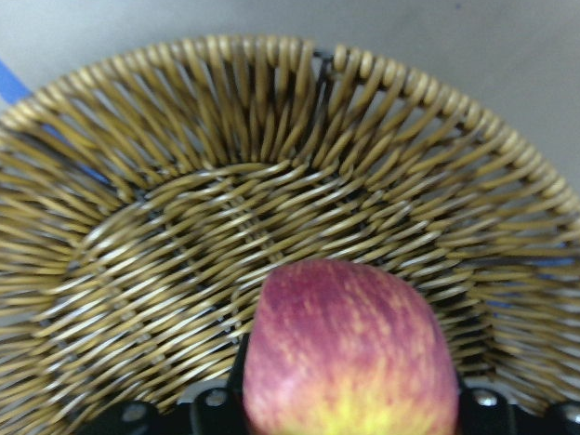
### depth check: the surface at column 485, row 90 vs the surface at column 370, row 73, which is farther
The surface at column 485, row 90.

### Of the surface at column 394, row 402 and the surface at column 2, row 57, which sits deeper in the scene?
The surface at column 2, row 57.

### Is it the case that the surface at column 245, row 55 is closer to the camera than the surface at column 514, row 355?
Yes.

